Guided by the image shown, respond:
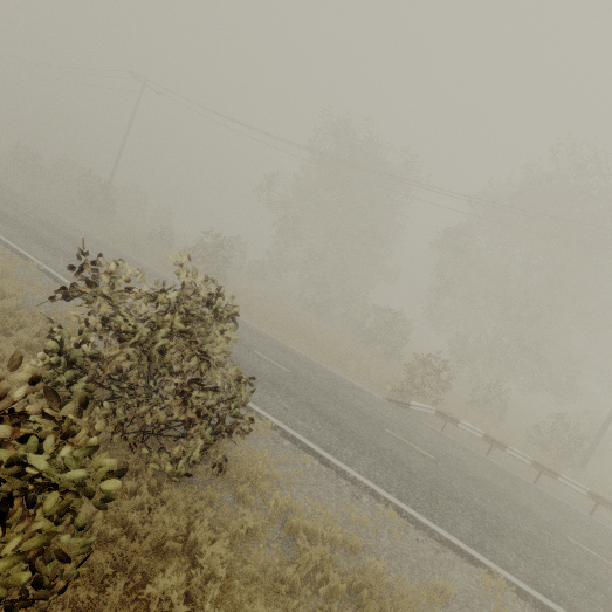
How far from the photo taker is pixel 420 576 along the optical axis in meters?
6.56

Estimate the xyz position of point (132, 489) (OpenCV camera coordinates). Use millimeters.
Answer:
(-2820, 3030, 6142)

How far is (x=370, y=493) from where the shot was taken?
8508mm

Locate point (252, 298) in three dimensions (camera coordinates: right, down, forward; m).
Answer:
(-3.74, -0.40, 27.03)

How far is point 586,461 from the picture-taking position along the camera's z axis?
57.0 feet

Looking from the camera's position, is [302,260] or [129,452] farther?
[302,260]

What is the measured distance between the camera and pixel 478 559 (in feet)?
24.5

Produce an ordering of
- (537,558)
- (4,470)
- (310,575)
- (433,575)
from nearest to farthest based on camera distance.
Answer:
1. (4,470)
2. (310,575)
3. (433,575)
4. (537,558)

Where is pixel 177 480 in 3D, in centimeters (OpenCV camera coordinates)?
(-202, 277, 589)

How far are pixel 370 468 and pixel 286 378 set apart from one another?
15.7 feet

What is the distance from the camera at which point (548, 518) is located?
1042cm

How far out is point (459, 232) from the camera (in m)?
26.0

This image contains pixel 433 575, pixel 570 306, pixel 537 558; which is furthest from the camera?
pixel 570 306

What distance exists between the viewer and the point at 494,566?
7.40 metres

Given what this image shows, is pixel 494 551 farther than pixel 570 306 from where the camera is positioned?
No

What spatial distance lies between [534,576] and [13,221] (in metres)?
24.4

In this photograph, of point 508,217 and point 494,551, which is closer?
point 494,551

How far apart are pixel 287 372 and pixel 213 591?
932 centimetres

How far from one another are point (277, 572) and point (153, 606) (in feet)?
6.47

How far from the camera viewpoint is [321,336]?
23621 millimetres

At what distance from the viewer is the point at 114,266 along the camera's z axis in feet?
19.9

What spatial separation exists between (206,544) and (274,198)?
98.4ft

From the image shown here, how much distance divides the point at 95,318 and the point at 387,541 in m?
6.84
